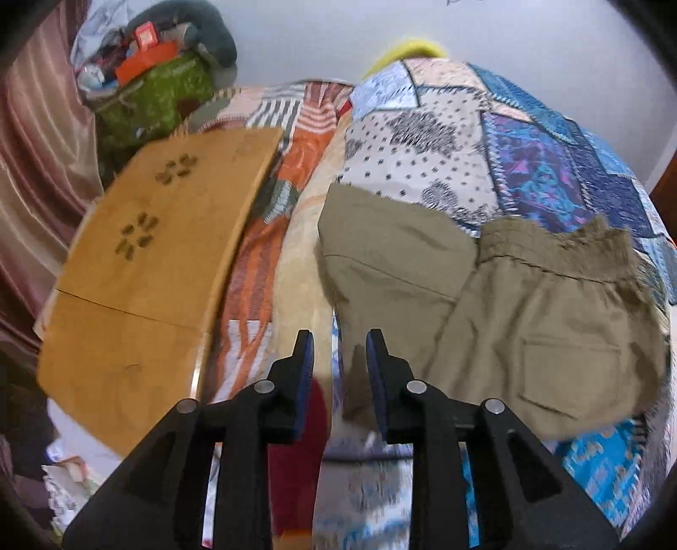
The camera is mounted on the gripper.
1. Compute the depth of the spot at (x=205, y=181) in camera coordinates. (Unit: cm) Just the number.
31.0
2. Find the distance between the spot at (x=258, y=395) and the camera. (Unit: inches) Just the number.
2.8
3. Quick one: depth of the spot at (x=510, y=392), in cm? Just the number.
12.1
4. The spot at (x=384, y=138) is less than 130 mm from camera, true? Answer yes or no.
No.
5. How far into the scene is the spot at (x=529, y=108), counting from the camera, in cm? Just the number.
31.9
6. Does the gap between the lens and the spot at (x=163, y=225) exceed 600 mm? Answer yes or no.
No.
